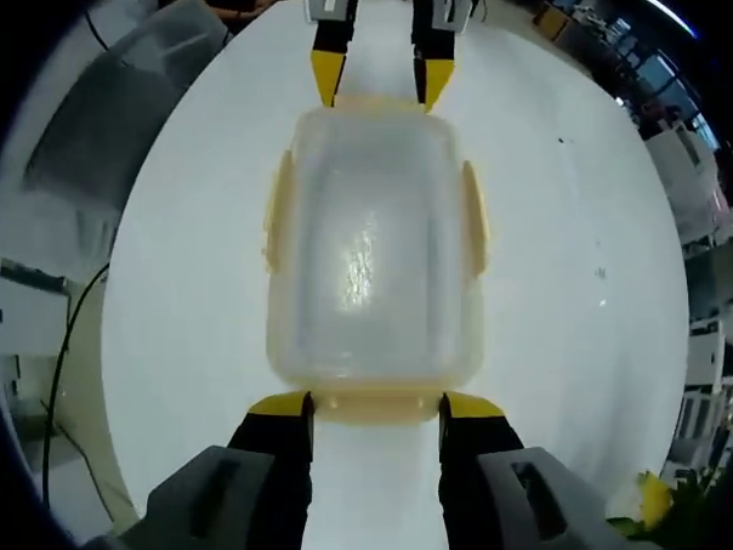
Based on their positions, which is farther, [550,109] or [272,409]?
[550,109]

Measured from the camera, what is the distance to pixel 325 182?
191mm

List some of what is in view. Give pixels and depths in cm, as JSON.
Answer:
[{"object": "end yellow latch", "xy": [374, 404], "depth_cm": 11.1}]

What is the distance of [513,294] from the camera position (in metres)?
0.210

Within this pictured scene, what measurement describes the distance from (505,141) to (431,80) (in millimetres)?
180

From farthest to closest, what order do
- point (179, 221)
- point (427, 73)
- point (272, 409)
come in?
point (179, 221) → point (427, 73) → point (272, 409)

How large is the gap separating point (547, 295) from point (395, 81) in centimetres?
30.9

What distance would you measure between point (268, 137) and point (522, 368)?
1.113 ft

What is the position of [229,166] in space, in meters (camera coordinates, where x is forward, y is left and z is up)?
(0.218, 0.139, 0.110)

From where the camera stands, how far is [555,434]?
0.594 feet

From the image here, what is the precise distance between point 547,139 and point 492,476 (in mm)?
407

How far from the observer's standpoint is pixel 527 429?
0.182m

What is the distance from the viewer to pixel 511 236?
0.222m

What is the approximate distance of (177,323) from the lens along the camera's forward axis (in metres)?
0.183

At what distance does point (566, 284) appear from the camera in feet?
0.712

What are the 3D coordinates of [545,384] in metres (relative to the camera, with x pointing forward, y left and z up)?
(0.193, -0.178, -0.108)

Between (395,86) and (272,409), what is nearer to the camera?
(272,409)

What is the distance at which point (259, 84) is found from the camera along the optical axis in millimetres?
248
